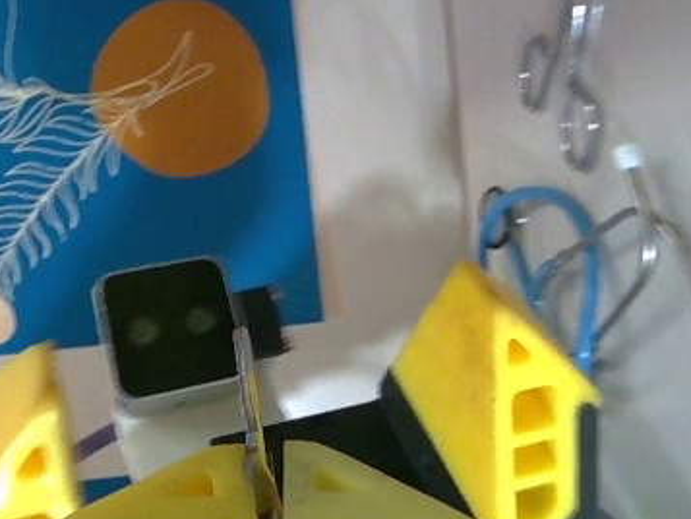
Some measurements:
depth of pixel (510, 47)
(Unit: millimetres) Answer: 534 mm
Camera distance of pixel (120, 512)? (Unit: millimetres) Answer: 73 mm
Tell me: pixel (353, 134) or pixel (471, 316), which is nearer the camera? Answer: pixel (471, 316)
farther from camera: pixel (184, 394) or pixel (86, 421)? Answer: pixel (86, 421)
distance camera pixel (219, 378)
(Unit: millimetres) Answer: 226 mm
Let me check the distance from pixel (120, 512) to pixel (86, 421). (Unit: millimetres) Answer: 667 mm
